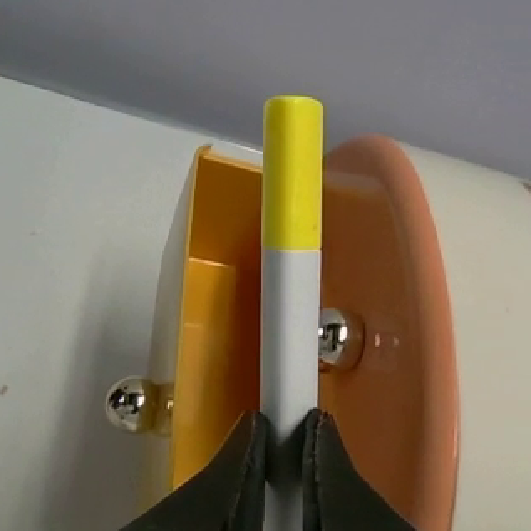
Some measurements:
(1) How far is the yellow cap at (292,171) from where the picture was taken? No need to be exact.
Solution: Estimated at 13 centimetres.
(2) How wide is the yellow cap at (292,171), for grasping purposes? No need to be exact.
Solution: Somewhere near 1 centimetre.
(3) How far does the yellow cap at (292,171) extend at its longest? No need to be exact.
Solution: 3 centimetres.
